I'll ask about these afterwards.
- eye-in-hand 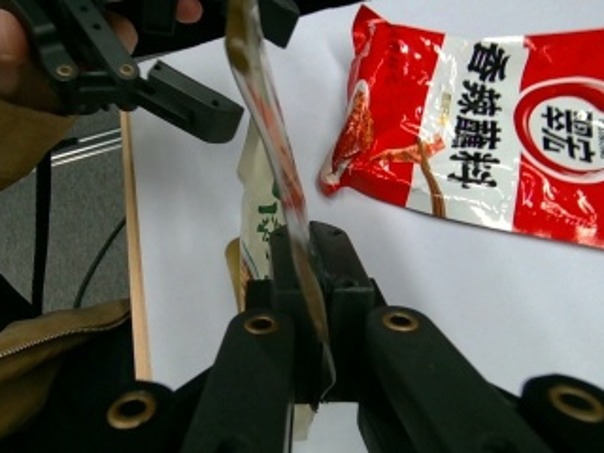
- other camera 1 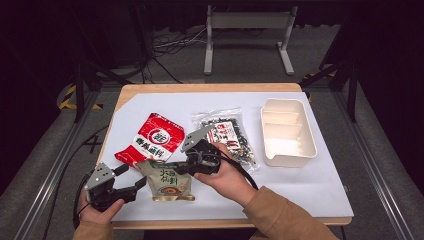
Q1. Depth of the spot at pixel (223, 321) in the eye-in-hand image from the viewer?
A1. 22.7 cm

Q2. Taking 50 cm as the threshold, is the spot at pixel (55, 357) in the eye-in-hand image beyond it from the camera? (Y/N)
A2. N

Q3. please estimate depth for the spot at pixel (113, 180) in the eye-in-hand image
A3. 112.5 cm

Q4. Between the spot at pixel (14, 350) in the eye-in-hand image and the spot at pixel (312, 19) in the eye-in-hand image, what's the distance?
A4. 33.0 cm

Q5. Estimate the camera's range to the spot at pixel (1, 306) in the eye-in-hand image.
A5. 38.8 cm

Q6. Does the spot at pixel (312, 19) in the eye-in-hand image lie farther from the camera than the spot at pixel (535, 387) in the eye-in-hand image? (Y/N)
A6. Y

